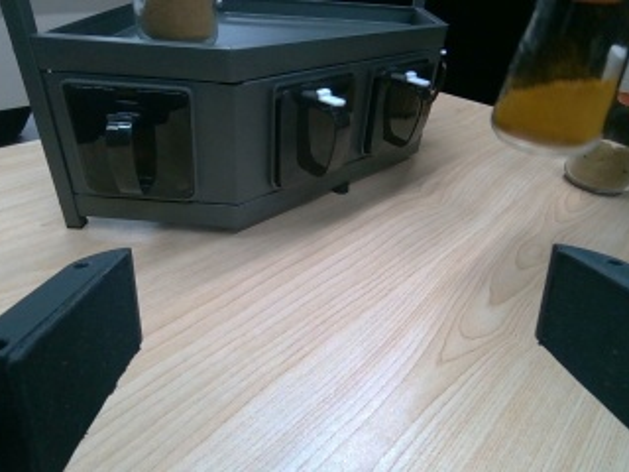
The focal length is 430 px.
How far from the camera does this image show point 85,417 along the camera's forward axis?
2.83 inches

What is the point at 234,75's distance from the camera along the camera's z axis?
1.019 feet

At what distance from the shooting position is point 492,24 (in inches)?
37.53

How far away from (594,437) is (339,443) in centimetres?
14.4

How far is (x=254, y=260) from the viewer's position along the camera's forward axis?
35.6 cm

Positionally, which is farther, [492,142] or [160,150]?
[492,142]

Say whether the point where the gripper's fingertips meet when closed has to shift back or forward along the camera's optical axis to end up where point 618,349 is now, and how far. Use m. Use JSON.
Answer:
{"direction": "back", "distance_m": 0.030}

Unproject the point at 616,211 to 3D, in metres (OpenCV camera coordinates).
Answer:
(0.329, -0.027, 0.480)

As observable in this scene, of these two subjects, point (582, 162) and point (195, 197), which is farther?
point (582, 162)

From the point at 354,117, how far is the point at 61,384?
1.307 feet

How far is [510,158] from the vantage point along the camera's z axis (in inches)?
23.17

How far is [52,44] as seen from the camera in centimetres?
29.3

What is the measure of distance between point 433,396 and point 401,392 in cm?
1.9

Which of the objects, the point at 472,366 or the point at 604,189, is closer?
the point at 472,366

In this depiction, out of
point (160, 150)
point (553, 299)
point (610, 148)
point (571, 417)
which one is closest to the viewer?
point (553, 299)

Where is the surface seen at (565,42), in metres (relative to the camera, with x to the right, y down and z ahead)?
(0.152, -0.118, 0.267)

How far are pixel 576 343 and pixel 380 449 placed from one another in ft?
0.530

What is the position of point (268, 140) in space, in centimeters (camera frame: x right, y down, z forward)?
(-4.0, -8.1, 36.3)

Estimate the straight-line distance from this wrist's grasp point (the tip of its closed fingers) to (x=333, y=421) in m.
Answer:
0.156

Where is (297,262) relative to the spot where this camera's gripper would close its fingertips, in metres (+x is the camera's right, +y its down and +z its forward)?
(-0.018, 0.015, 0.246)

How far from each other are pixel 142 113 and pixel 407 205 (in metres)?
0.276

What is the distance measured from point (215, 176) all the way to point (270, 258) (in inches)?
3.27

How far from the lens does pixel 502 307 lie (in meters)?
0.331

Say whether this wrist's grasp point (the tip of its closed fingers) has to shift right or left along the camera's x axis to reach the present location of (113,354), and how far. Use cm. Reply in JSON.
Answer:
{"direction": "left", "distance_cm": 4.3}

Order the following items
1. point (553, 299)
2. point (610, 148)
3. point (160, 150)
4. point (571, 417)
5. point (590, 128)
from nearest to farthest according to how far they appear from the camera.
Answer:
1. point (553, 299)
2. point (571, 417)
3. point (590, 128)
4. point (160, 150)
5. point (610, 148)

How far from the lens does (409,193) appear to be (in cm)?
48.3

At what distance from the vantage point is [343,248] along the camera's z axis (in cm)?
38.2
